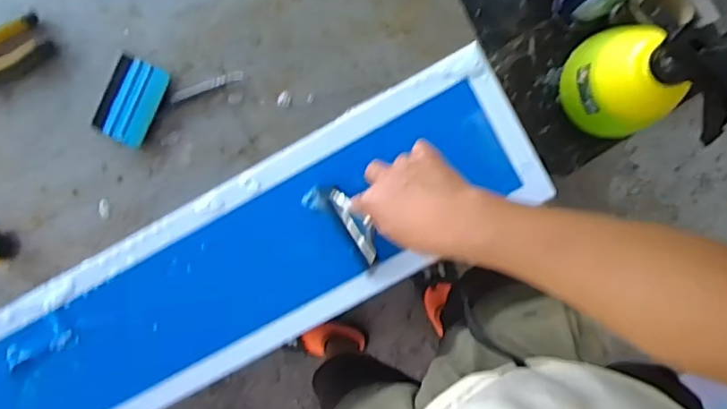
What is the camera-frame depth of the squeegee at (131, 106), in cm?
66.9
